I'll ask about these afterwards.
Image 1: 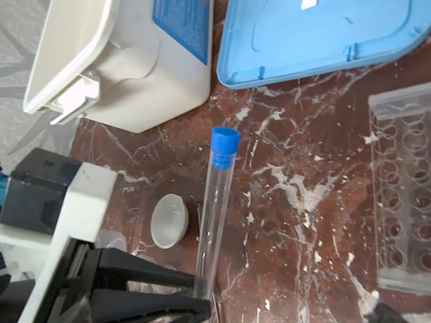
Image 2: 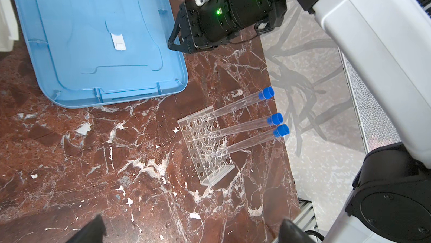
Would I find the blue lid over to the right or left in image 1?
right

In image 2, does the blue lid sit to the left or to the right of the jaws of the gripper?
left

